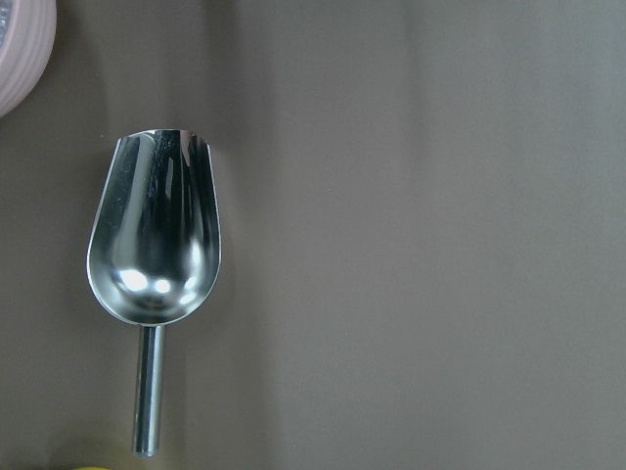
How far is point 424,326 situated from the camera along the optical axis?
36.1 cm

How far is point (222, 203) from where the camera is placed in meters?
0.361

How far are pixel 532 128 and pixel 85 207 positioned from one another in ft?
1.165

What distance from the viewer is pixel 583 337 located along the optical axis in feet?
1.168

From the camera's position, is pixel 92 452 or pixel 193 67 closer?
pixel 193 67

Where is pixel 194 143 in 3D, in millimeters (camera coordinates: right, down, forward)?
(-93, -70, 350)

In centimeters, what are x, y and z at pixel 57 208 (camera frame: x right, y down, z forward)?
(-20.8, -2.1, 36.5)

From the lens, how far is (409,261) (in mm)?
357

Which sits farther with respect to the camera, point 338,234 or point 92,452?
point 92,452

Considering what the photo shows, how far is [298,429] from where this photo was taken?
0.373m

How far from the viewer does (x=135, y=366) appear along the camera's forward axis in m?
0.374

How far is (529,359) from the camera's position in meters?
0.360

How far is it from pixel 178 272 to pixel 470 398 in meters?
0.251

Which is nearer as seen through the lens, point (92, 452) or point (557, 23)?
point (557, 23)

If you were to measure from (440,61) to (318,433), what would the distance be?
0.310m

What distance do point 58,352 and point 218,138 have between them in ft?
0.732

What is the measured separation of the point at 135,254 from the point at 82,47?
16.8 centimetres

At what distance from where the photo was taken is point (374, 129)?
34.8 centimetres

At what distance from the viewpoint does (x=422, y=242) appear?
35.5 centimetres

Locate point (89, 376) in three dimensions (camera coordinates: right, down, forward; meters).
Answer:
(-0.188, 0.119, 0.378)

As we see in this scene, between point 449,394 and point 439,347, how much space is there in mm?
40
